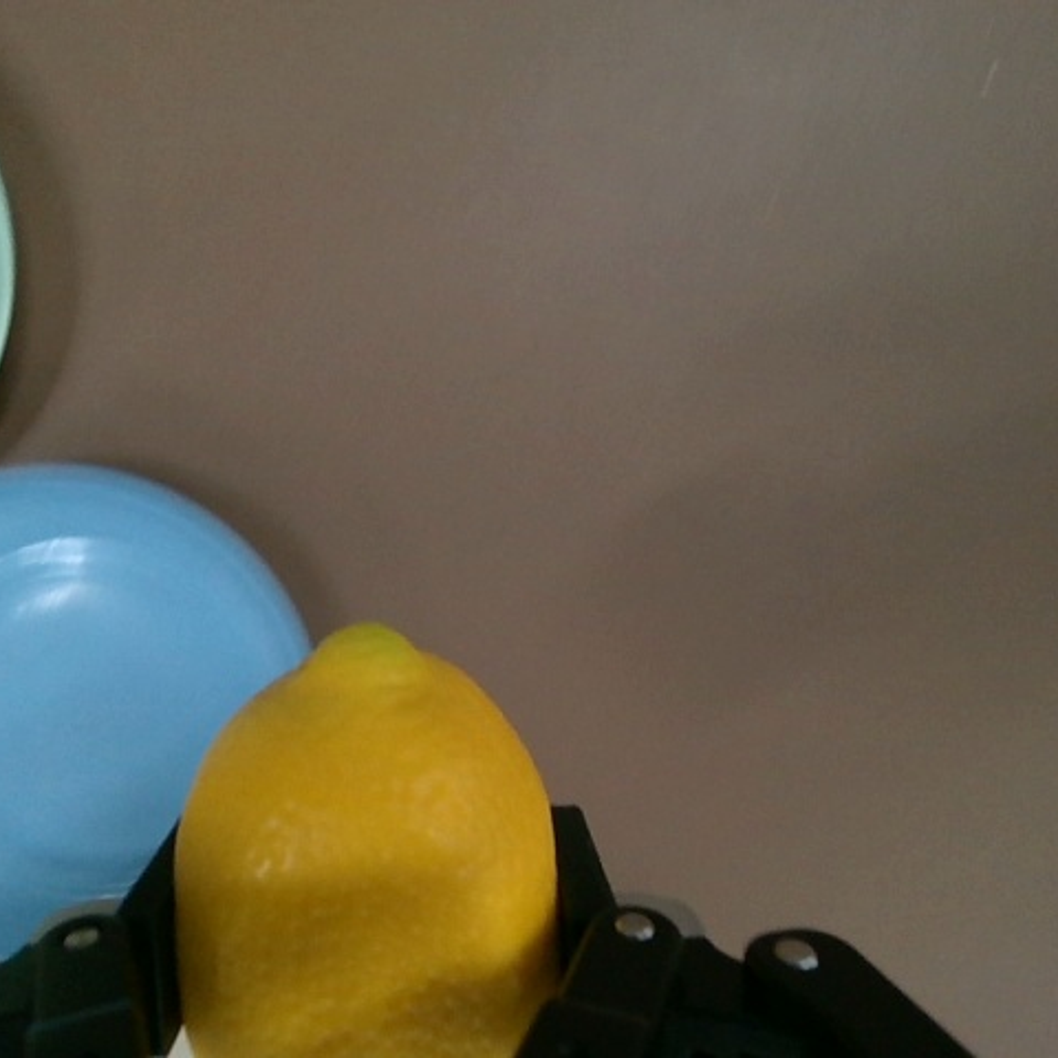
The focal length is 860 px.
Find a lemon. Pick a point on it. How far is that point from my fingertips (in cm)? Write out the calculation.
Where the fingertips would meet: pixel (381, 843), depth ≈ 16.4 cm
Lemon: pixel (366, 836), depth ≈ 12.1 cm
Ahead = object depth − fingertip depth = 12.1 − 16.4 = -4.3 cm
Right of the fingertips ≈ 0.1 cm
Down from the fingertips ≈ -1.7 cm
Straight-line distance = √(ahead² + right² + down²) = √((-4.3)² + 0.1² + (-1.7)²) = 4.6 cm
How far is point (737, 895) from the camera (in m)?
0.362
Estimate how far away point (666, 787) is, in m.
0.356
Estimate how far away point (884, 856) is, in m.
0.360
